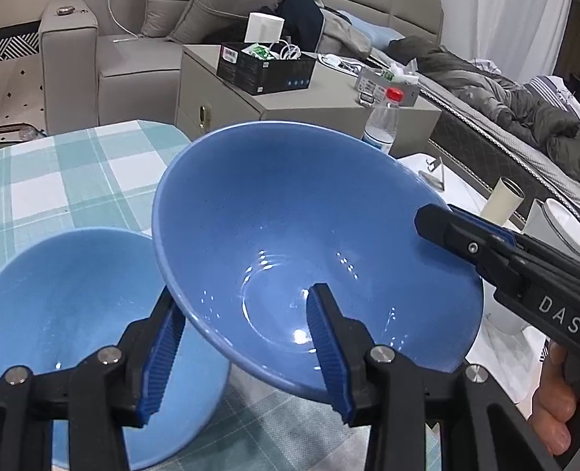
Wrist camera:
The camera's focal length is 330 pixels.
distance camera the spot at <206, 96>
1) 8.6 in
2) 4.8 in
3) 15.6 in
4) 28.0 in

4

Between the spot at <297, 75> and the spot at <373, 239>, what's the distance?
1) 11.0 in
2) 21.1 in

2

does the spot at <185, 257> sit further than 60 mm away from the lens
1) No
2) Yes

2

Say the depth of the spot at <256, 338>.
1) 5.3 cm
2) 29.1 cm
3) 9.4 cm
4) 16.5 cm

4

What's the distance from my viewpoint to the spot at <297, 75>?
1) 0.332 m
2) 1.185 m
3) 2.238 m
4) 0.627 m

4

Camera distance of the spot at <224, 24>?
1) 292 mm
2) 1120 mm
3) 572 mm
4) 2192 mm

2

